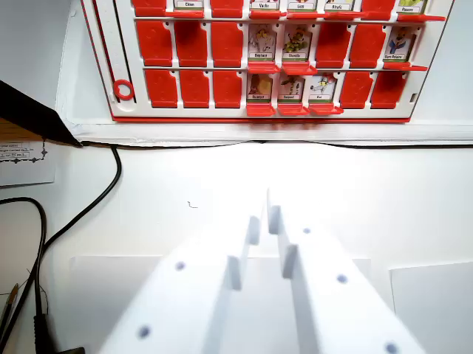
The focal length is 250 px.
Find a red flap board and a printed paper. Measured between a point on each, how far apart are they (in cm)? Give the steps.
Red flap board: pixel (118, 52), depth ~ 22.8 cm
Printed paper: pixel (26, 159), depth ~ 26.8 cm
Offset across the image ~ 14.9 cm
Depth offset = 26.8 - 22.8 = 4.0 cm
Total distance = sqrt(offset across the image**2 + depth offset**2) = sqrt(14.9**2 + 4.0**2) = 15.4 cm
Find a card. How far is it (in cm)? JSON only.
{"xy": [261, 44], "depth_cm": 23.4}
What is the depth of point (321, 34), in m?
0.225
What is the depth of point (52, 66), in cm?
26.6
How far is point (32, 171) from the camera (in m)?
0.266
